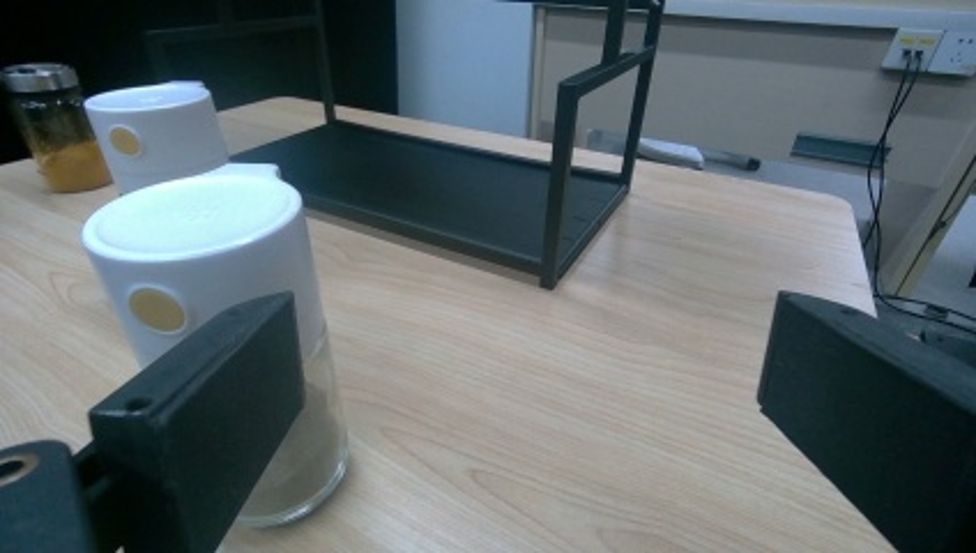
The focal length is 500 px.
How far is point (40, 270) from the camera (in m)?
0.38
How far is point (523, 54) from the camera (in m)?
1.77
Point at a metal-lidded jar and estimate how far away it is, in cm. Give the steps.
Location: (47, 127)
Opposite edges: (34, 63), (77, 189)
Span in pixels = √((77 - 34)² + (189 - 63)²) = 133 px
Real span ≈ 12.7 cm
Distance = focal length · real span / span in pixels = 500 · 12.7 / 133 = 47.7 cm
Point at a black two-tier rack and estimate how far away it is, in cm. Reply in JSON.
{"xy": [447, 187], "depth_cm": 52.7}
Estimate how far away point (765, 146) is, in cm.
153.9
